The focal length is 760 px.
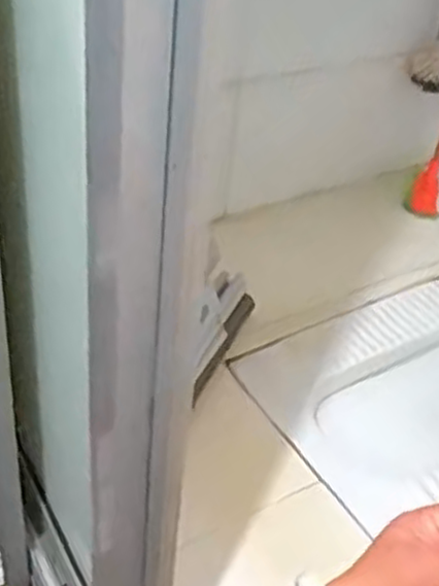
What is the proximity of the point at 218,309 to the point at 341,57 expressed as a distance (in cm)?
55.6

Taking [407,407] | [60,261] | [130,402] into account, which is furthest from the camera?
[407,407]

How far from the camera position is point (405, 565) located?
39.7cm

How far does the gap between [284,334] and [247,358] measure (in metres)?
0.090

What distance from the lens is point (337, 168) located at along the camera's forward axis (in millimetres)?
1527

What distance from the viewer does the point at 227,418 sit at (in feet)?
3.785

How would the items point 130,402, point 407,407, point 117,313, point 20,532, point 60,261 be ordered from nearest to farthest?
point 117,313, point 130,402, point 20,532, point 60,261, point 407,407

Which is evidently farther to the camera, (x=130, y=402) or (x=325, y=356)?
(x=325, y=356)

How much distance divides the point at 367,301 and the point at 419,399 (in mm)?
241

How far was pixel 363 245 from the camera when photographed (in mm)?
1576

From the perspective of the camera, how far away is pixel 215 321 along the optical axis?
1161 mm

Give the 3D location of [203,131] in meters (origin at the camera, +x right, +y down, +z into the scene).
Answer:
(-0.029, -0.289, 1.339)

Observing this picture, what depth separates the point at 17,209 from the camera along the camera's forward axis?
655 millimetres

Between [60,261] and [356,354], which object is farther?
[356,354]

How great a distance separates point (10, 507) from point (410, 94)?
1.069 metres

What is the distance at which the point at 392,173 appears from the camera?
155.5 centimetres

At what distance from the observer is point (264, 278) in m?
1.537

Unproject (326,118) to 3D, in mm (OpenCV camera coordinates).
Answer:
(207, -338, 1451)

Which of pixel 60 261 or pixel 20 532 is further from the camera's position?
pixel 60 261

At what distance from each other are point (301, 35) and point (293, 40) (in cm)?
1.8

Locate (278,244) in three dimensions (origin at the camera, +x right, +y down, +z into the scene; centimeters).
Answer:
(12.0, -9.9, 153.5)

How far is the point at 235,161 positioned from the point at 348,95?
255 millimetres

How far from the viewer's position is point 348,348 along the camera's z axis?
1.263m
